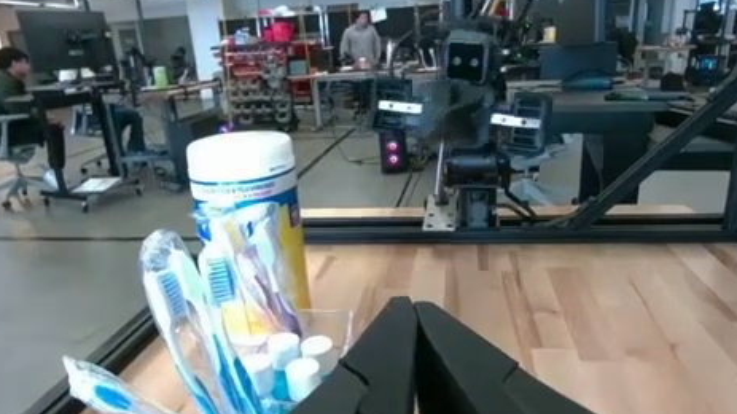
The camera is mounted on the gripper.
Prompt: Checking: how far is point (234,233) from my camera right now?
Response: About 49.6 centimetres from the camera.

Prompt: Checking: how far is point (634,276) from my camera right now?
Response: About 62.7 centimetres from the camera.

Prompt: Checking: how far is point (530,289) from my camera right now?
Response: About 61.3 centimetres from the camera.

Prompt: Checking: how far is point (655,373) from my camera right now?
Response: About 45.2 centimetres from the camera.

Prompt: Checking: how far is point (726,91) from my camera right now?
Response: About 67.3 centimetres from the camera.

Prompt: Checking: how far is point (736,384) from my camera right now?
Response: About 43.1 centimetres from the camera.

